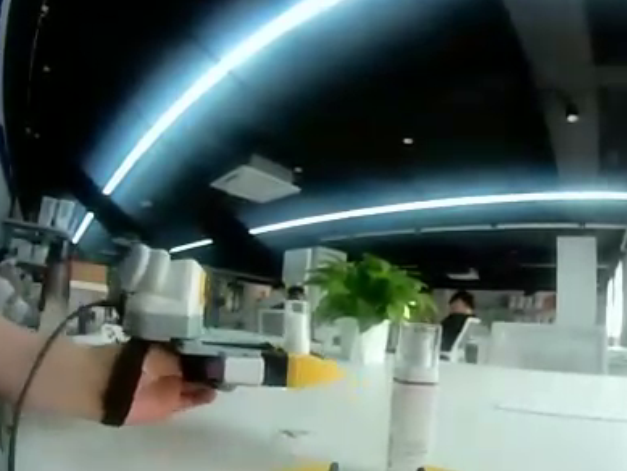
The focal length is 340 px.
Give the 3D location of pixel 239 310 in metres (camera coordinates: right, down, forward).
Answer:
(-1.249, 1.181, 5.476)

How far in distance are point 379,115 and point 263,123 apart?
1.16 m

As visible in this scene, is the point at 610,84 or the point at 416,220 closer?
the point at 610,84

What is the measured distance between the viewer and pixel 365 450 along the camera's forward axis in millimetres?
266

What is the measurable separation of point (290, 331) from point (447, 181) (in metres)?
3.90

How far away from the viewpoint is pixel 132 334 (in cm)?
24.8

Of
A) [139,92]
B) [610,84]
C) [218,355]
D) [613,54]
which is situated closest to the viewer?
[218,355]

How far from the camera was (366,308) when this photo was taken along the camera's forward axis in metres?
0.91

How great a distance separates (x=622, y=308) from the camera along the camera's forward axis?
342.6 cm

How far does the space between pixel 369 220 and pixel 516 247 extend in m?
2.50

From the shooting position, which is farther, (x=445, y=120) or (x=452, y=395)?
(x=445, y=120)

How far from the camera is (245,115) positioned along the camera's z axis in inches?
127.98

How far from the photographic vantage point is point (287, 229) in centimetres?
560.2

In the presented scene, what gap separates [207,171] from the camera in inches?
168.64

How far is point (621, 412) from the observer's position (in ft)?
1.02

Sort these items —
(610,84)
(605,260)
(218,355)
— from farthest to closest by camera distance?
(605,260) → (610,84) → (218,355)

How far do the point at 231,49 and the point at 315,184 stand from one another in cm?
226.9

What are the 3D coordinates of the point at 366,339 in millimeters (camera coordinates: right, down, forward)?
(149, 297, 936)

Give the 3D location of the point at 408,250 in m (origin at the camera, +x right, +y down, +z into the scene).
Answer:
(1.577, 0.241, 5.542)

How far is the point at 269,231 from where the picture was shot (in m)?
5.74

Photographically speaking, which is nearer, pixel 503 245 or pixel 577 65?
pixel 577 65

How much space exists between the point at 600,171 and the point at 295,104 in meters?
3.29

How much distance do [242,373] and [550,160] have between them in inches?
147.88
